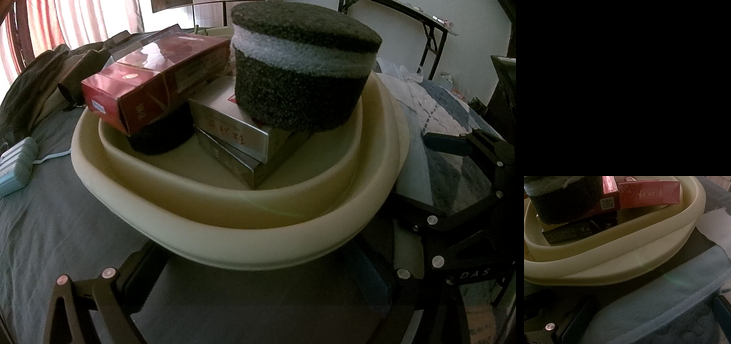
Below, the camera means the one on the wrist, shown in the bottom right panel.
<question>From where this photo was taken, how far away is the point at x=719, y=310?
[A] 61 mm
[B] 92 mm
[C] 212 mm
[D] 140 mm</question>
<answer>[B] 92 mm</answer>
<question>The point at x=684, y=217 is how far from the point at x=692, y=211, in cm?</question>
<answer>1.4 cm</answer>
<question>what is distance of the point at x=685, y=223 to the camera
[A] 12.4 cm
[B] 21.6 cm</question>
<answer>[A] 12.4 cm</answer>
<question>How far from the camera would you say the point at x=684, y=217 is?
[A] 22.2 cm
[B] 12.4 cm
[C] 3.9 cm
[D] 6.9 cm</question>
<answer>[B] 12.4 cm</answer>
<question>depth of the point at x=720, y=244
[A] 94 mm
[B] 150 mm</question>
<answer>[B] 150 mm</answer>
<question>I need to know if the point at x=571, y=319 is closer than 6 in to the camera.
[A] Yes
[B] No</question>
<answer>[A] Yes</answer>
